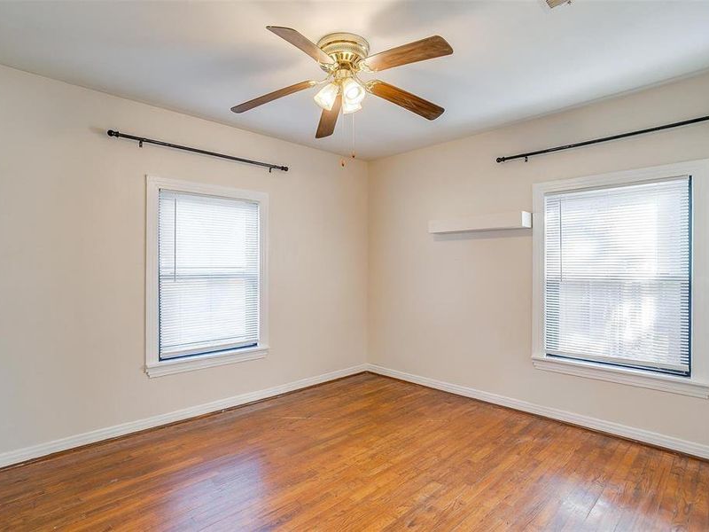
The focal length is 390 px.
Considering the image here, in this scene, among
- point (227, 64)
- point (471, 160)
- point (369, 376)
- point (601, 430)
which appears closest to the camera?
point (227, 64)

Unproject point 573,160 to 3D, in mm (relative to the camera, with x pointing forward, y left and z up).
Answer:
(3544, -1911, 918)

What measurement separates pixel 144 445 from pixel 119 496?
711 millimetres

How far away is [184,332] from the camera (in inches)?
139

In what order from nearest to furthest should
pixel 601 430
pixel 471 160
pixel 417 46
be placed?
pixel 417 46
pixel 601 430
pixel 471 160

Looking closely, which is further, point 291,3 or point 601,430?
point 601,430

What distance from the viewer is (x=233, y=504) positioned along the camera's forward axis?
2.25 m

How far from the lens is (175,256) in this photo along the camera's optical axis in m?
3.45

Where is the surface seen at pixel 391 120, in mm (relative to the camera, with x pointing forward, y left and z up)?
(3720, -339, 1367)

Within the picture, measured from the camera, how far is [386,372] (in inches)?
198

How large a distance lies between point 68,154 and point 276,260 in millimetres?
2045

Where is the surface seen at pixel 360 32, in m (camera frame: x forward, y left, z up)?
(2.29, -0.03, 1.35)

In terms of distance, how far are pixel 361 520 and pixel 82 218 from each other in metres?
2.86

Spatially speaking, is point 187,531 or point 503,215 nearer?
point 187,531

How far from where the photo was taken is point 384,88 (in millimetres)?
2369

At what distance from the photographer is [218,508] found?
2217 millimetres

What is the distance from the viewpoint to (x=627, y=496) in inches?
96.7

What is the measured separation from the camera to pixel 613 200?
3.35m

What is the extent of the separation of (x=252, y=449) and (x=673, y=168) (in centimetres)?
378

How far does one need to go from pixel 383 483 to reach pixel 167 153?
312 cm

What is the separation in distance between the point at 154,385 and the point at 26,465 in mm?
954

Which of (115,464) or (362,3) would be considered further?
(115,464)

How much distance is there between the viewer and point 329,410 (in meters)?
3.81
